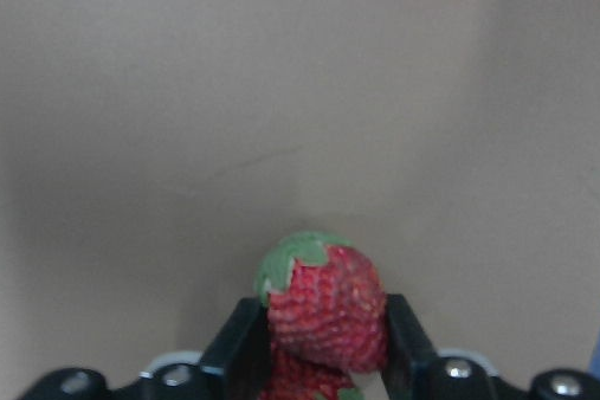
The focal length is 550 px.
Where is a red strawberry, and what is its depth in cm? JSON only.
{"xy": [320, 288], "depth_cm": 13.0}
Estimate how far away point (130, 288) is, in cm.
16.1
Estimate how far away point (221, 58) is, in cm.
13.7
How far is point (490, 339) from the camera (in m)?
0.163
